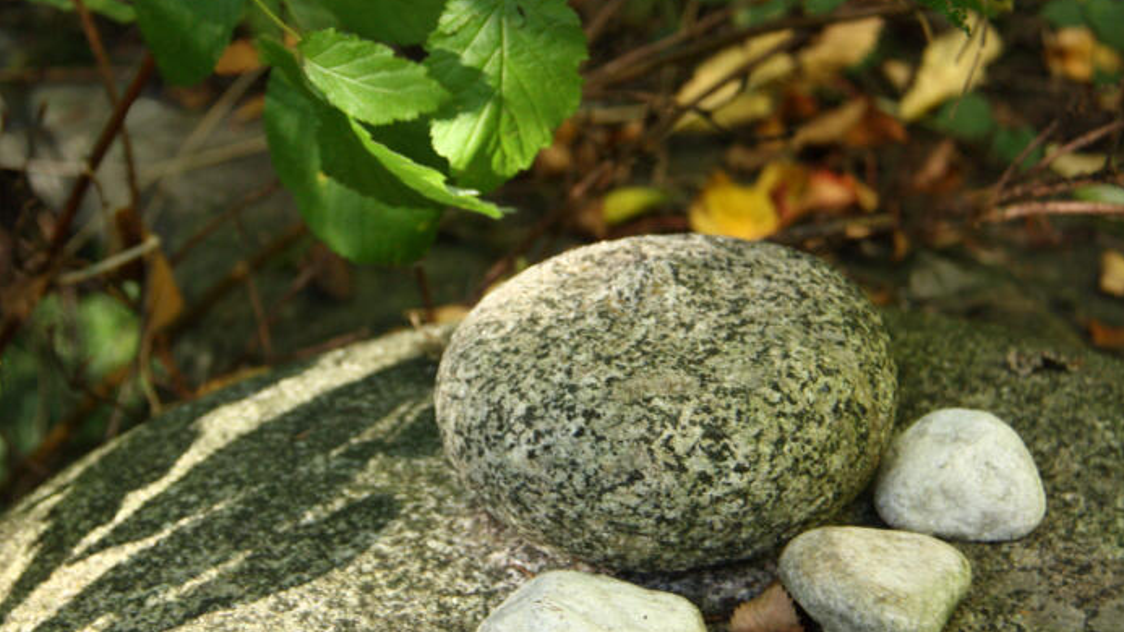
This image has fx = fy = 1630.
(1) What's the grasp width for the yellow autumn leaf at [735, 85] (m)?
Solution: About 0.033m.
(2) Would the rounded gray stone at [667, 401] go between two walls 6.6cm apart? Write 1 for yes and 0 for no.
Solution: 0
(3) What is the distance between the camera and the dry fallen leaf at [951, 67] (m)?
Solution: About 0.686m.
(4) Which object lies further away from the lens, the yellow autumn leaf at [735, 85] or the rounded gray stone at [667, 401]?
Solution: The yellow autumn leaf.
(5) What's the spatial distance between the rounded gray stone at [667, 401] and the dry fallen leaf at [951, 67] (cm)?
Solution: About 33.7cm.
